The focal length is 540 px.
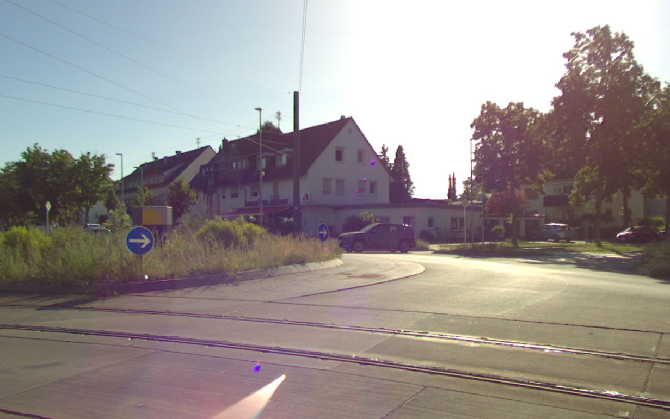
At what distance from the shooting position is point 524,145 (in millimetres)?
44067

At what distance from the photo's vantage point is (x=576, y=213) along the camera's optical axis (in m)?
63.6

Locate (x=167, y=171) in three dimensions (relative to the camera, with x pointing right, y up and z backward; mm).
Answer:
(-22620, 4946, -73561)

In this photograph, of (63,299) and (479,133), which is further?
(479,133)

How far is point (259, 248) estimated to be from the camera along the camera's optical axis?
54.5 ft

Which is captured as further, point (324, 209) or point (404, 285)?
point (324, 209)

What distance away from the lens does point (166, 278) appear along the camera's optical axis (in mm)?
11188

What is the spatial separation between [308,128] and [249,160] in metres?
7.82

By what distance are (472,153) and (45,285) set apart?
37.0m

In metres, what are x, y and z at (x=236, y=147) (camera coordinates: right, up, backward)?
(-11.66, 7.18, -64.27)

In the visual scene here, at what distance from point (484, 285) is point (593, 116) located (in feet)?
83.3

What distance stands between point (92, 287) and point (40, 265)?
71.5 inches

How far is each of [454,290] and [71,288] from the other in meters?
7.47

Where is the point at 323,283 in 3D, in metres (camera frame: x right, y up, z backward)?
(-0.23, -1.47, -11.13)

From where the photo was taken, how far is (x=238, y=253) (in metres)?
13.0

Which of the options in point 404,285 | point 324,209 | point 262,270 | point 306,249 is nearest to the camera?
point 404,285

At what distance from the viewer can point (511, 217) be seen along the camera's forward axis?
52885 mm

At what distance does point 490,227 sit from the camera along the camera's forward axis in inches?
2040

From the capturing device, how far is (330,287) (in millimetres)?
10647

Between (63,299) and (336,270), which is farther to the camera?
(336,270)

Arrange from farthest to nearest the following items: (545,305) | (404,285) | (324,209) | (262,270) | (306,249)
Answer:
1. (324,209)
2. (306,249)
3. (262,270)
4. (404,285)
5. (545,305)

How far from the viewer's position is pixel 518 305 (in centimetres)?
850

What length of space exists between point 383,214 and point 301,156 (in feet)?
29.4
